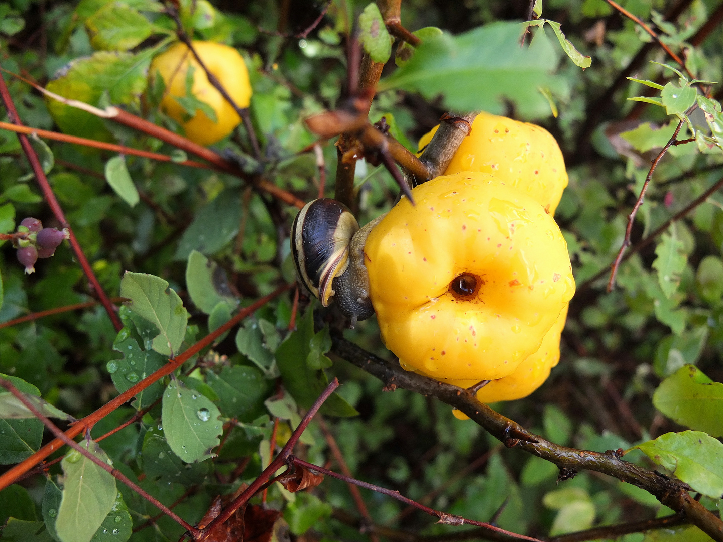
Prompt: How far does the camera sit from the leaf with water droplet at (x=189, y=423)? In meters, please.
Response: 0.143

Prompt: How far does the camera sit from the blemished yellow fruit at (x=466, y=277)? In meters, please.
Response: 0.137

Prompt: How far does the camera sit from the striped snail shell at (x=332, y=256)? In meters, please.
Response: 0.138

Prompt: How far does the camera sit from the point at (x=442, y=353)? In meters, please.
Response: 0.128

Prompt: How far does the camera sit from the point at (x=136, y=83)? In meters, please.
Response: 0.197

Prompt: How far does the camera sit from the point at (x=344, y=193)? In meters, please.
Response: 0.157

